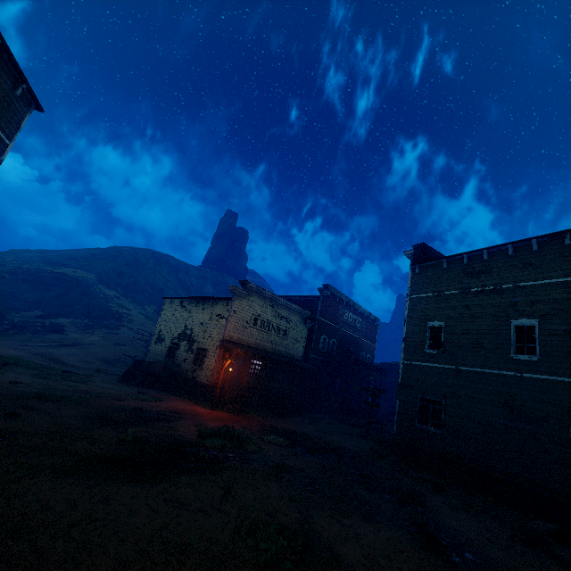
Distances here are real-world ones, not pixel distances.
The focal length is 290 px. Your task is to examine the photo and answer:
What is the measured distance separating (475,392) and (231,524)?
487 inches

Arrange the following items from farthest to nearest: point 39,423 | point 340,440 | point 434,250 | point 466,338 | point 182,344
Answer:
point 182,344 > point 434,250 > point 340,440 > point 466,338 > point 39,423

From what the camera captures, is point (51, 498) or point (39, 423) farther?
point (39, 423)

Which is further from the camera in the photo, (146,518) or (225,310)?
(225,310)

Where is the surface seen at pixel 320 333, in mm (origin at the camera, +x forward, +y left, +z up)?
(30500, -3765, -5099)

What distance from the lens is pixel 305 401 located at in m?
24.8

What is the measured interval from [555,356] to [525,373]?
1228 mm

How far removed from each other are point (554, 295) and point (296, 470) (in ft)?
40.8

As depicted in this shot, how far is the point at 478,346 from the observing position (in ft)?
44.7

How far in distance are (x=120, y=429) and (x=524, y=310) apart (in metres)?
16.8

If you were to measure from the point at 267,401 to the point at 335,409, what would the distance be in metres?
9.33

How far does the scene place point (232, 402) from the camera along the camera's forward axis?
18.7m

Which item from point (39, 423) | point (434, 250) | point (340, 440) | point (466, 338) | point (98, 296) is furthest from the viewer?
point (98, 296)

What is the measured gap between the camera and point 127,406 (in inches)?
521

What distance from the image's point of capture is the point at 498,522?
912 centimetres

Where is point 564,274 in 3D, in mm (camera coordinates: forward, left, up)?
(11773, -11497, 460)

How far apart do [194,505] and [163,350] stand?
67.9 feet

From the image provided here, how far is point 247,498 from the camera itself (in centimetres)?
680

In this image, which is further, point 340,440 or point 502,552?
point 340,440

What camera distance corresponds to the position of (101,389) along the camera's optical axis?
1562 cm

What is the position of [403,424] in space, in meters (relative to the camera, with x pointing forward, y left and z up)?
(15.51, -6.42, -7.54)

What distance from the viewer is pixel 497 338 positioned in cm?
1306

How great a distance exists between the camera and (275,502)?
690 cm
